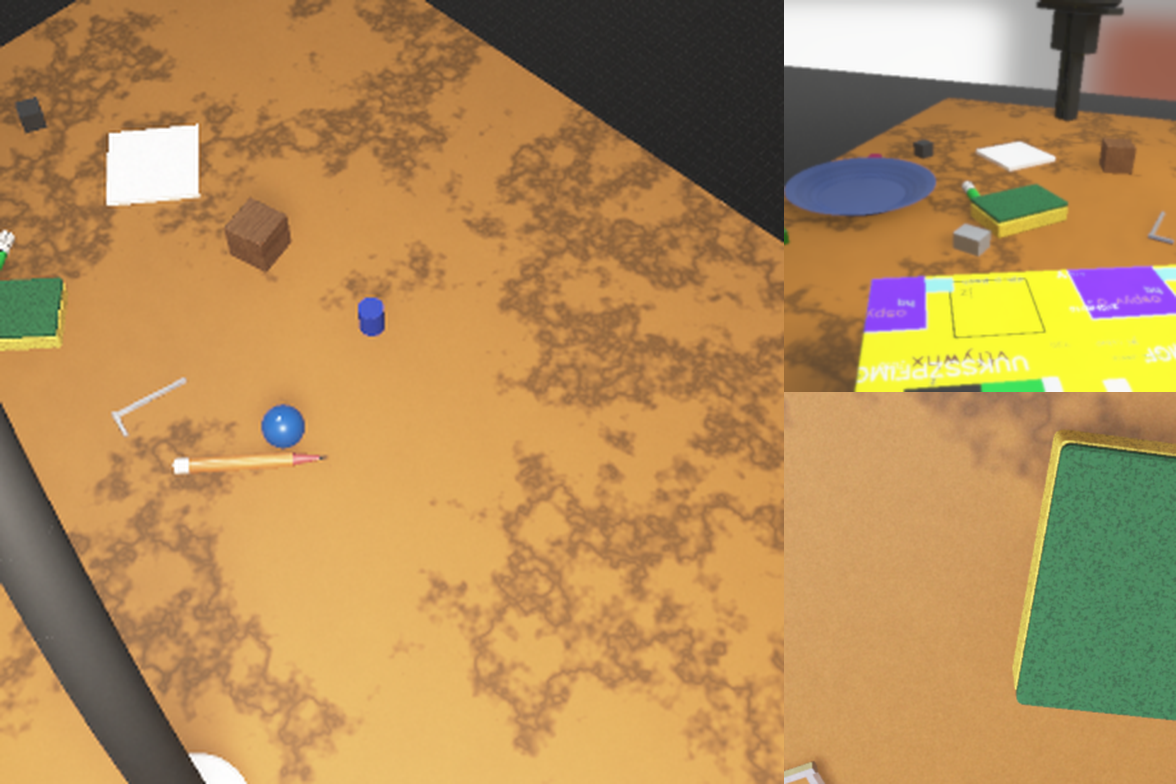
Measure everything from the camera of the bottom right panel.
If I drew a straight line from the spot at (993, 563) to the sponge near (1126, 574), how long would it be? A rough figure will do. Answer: 0.05 m
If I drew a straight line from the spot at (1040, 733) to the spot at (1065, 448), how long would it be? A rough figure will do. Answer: 0.13 m
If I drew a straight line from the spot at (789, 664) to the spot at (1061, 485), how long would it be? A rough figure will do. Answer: 0.13 m
